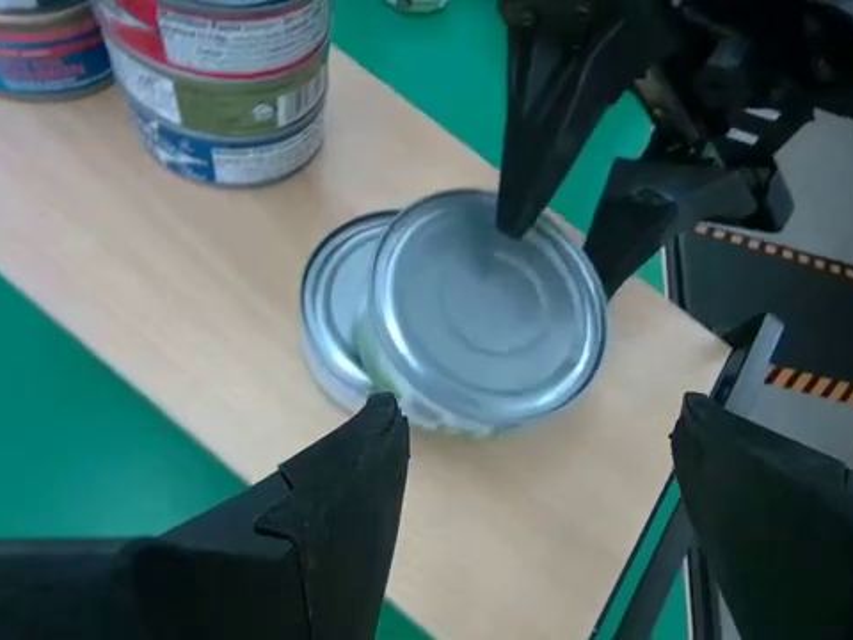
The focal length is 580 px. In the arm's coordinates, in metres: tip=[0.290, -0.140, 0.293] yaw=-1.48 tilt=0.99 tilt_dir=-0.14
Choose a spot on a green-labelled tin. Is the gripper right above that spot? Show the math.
Green-labelled tin: pixel (221, 107)
Where the gripper would land: (400, 563)
Gap right in the picture ≈ -0.094 m
Gap up in the picture ≈ 0.146 m
Picture right, in the arm's axes = (cos(yaw), sin(yaw)) = (cos(-1.48), sin(-1.48)) = (0.091, -0.996)
Picture up, in the arm's axes = (-sin(yaw), cos(yaw)) = (0.996, 0.091)
Move = gap right × picture right + gap up × picture up = -0.094 × (0.091, -0.996) + 0.146 × (0.996, 0.091) = (0.137, 0.107) m
New position = tip + move = (0.290, -0.140) + (0.137, 0.107) = (0.427, -0.033) m
Length of the move = √(0.137² + 0.107²) = 0.174 m
Lined up (within 0.02 m)? 0.174 ≥ 0.02, so no
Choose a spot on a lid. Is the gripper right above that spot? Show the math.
Lid: pixel (486, 299)
Where the gripper would land: (400, 563)
Gap right in the picture ≈ 0.010 m
Gap up in the picture ≈ 0.073 m
Picture right, in the arm's axes = (cos(yaw), sin(yaw)) = (cos(-1.48), sin(-1.48)) = (0.091, -0.996)
Picture up, in the arm's axes = (-sin(yaw), cos(yaw)) = (0.996, 0.091)
Move = gap right × picture right + gap up × picture up = 0.010 × (0.091, -0.996) + 0.073 × (0.996, 0.091) = (0.074, -0.003) m
New position = tip + move = (0.290, -0.140) + (0.074, -0.003) = (0.364, -0.143) m
Length of the move = √(0.074² + (-0.003)²) = 0.074 m
Lined up (within 0.02 m)? 0.074 ≥ 0.02, so no
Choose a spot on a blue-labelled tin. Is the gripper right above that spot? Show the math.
Blue-labelled tin: pixel (217, 160)
Where the gripper would land: (400, 563)
Gap right in the picture ≈ -0.098 m
Gap up in the picture ≈ 0.149 m
Picture right, in the arm's axes = (cos(yaw), sin(yaw)) = (cos(-1.48), sin(-1.48)) = (0.091, -0.996)
Picture up, in the arm's axes = (-sin(yaw), cos(yaw)) = (0.996, 0.091)
Move = gap right × picture right + gap up × picture up = -0.098 × (0.091, -0.996) + 0.149 × (0.996, 0.091) = (0.139, 0.111) m
New position = tip + move = (0.290, -0.140) + (0.139, 0.111) = (0.429, -0.029) m
Length of the move = √(0.139² + 0.111²) = 0.178 m
Lined up (within 0.02 m)? 0.178 ≥ 0.02, so no
